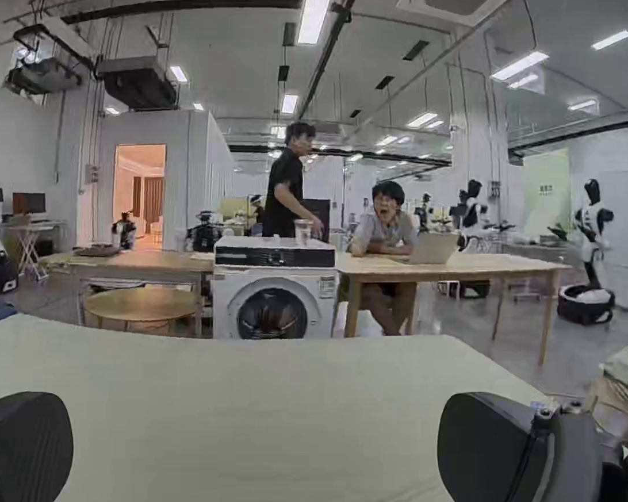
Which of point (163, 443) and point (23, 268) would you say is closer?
point (163, 443)

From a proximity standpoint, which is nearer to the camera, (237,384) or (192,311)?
(237,384)

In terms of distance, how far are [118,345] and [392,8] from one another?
7.10 meters

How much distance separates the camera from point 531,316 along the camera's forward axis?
323.8cm

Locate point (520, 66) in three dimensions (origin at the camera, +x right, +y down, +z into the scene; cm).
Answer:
(327.3, -266.3, 386.6)

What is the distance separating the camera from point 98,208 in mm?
5541

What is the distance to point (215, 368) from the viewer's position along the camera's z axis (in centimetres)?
83.3

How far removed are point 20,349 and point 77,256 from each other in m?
0.98

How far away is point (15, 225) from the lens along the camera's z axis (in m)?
3.31

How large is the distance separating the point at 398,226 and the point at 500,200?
5258 millimetres

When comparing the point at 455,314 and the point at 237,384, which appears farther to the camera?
the point at 455,314

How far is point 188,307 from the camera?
1.80m

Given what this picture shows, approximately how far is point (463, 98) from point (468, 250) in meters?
3.73

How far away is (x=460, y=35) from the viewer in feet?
18.63

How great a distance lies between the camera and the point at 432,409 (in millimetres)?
685

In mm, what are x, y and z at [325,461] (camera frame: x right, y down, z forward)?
(35, 368, 504)

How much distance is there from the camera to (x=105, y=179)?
5519 mm

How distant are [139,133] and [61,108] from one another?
170.0 cm

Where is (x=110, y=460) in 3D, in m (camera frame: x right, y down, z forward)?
(-0.319, 0.361, 0.401)

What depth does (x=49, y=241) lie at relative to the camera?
4437mm

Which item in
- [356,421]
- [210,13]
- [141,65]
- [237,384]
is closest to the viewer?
[356,421]

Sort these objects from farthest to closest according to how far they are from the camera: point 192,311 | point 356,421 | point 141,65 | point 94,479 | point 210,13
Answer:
point 210,13 → point 141,65 → point 192,311 → point 356,421 → point 94,479

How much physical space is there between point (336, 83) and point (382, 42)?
246.2 centimetres
